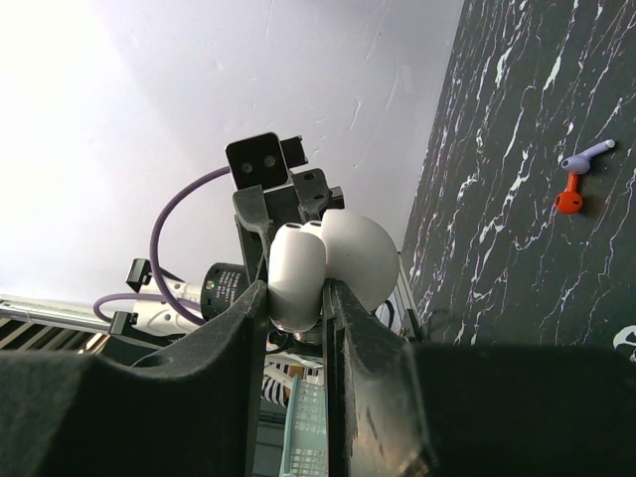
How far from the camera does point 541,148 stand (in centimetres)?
32.6

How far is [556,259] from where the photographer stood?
0.917ft

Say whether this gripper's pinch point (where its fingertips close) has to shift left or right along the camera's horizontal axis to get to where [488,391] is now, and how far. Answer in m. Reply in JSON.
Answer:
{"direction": "right", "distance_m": 0.022}

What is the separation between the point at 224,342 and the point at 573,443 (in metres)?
0.067

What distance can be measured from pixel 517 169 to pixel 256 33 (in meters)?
0.544

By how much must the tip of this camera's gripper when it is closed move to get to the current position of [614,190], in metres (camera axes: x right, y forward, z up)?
(0.188, 0.085, 0.048)

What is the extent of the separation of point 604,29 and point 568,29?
0.051 metres

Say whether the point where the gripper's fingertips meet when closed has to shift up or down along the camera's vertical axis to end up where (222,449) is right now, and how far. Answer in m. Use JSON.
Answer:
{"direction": "down", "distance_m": 0.020}

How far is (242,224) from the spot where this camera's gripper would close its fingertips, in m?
0.105

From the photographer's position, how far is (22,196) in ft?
2.799

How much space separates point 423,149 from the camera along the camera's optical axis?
2.472 ft

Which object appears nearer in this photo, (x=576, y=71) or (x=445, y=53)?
(x=576, y=71)

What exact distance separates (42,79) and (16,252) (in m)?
0.415

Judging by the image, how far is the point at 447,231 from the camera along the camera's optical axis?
532 millimetres

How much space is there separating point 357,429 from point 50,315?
1090 mm

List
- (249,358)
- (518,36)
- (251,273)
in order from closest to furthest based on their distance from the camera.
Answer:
(249,358)
(251,273)
(518,36)

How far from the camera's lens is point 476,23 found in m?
0.555

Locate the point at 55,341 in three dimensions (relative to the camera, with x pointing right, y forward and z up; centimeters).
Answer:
(-186.7, 273.9, -70.2)

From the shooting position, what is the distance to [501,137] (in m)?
0.410

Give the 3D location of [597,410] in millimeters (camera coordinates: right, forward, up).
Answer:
(23, 31, -14)

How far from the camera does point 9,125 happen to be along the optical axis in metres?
0.794

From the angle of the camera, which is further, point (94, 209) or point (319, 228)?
point (94, 209)

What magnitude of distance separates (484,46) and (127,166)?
69.3 cm

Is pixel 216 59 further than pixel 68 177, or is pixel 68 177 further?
pixel 68 177

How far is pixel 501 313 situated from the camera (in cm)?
34.8

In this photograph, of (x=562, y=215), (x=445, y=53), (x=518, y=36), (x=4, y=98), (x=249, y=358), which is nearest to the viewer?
(x=249, y=358)

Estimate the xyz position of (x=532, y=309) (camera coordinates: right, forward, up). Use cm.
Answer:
(16.5, 30.0, -5.2)
